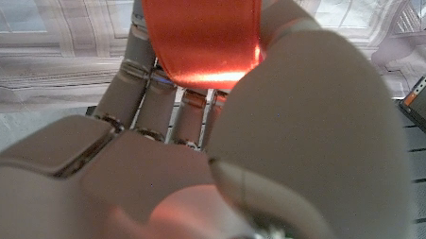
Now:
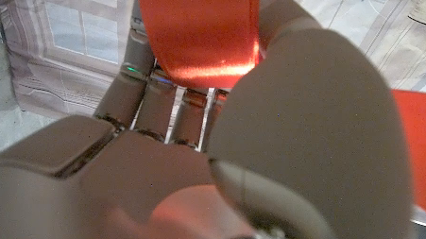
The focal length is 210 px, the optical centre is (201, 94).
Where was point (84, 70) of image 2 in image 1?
[17, 49]
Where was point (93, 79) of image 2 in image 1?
[30, 57]
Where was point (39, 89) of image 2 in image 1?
out of view
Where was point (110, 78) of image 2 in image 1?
[47, 49]
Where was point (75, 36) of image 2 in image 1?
out of view
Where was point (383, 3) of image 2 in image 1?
out of view
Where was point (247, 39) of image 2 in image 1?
moved
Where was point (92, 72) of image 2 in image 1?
[26, 49]
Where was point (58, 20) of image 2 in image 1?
out of view
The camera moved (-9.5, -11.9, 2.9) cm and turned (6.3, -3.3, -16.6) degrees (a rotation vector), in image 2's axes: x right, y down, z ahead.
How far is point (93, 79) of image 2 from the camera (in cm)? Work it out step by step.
Same point in image 1: (30, 57)
Lens distortion: small
Without the rotation = (30, 57) rotated by (-6.3, 3.3, 16.6) degrees = (66, 39)
Disparity in y = 39 − 79 = -40 px
Pixels from centre = 39 − 94 = -55 px
Depth = (focal length × move down − pixels from centre × move ahead) / disparity = (210 × (-11.9) − (-55) × 2.9) / (-40) = (-2499 − (-159.5)) / (-40) = -2339.5 / (-40) = 58.5 cm
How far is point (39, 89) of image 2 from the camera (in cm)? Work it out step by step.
Same point in image 1: out of view, so can't triangulate
Depth ≈ 64.2 cm
